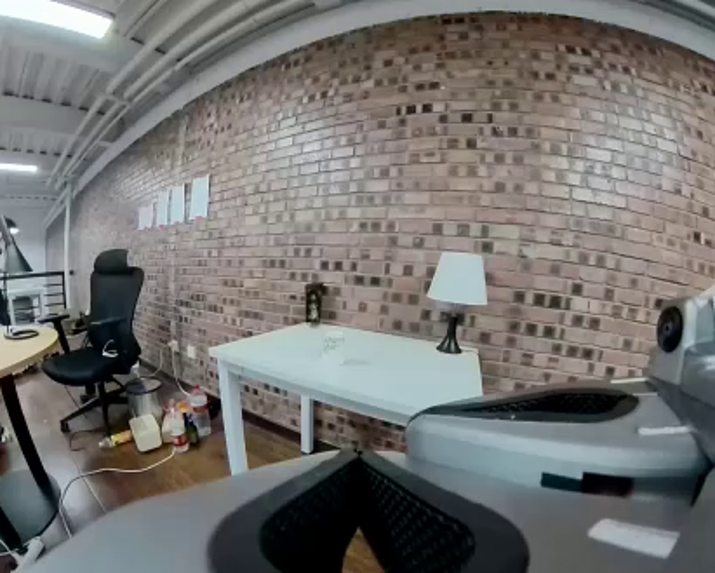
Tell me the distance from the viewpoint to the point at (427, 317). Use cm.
It's roughly 110.8 centimeters from the lens.
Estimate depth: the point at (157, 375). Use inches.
Close to 80.3 inches.
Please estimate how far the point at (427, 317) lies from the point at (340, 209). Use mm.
Around 654 millimeters.
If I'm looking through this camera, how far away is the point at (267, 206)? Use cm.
Maybe 145.1 centimeters.
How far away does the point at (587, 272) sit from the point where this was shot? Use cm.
Close to 85.2 centimeters.
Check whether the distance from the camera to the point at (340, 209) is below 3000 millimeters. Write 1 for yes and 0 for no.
1
